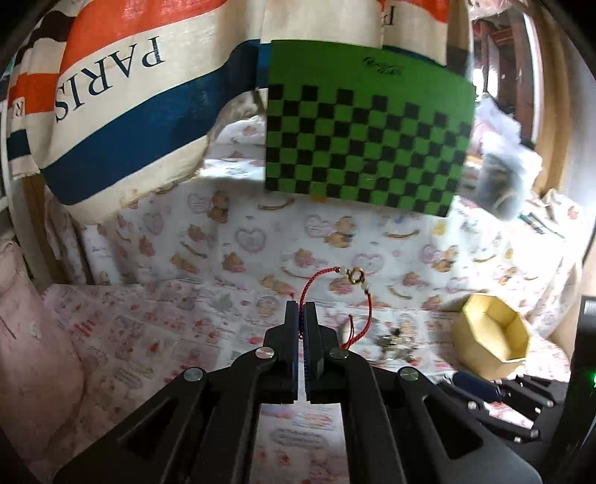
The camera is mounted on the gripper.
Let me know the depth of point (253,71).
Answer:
0.144 m
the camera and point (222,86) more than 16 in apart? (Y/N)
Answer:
N
